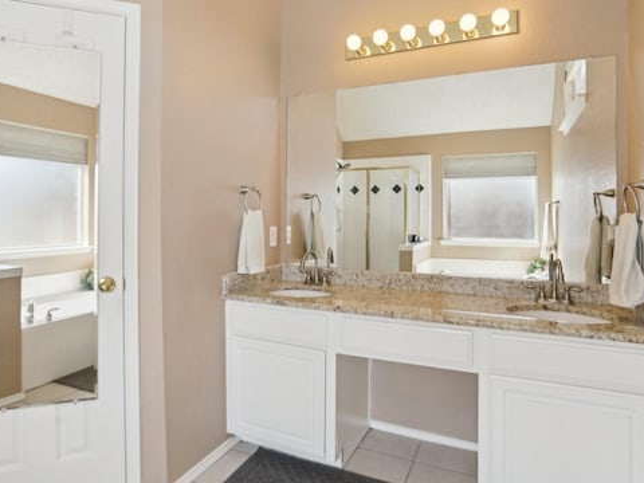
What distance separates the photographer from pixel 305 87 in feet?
8.77

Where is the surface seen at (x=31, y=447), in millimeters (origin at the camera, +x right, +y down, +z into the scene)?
(-1180, 836, 1733)

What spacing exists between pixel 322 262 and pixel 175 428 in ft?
4.00

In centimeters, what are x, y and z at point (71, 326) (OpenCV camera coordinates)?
(-105, 36, 179)

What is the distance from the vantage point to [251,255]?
2305 mm

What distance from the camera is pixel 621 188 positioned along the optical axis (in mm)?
1946

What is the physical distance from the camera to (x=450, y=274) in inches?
92.9

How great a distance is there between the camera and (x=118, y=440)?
1869 millimetres

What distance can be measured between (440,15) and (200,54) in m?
1.28

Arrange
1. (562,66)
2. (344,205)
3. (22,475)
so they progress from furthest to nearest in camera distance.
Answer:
(344,205) → (562,66) → (22,475)

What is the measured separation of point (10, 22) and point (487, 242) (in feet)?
7.73

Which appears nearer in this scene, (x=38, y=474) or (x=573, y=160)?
(x=38, y=474)

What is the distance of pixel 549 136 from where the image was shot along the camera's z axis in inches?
86.8

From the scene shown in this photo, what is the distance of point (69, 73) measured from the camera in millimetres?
1765

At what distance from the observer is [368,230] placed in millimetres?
2569

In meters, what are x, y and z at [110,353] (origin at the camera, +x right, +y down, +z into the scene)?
(-0.91, 0.48, 1.84)

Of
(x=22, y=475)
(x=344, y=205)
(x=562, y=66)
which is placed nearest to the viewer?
(x=22, y=475)

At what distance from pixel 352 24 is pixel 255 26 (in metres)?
0.56

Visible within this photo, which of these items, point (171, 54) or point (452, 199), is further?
point (452, 199)

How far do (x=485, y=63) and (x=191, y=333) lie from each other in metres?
2.01

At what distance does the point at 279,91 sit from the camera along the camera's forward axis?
2.72 metres

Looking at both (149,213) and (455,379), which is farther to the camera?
(455,379)

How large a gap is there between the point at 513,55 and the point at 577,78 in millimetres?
320
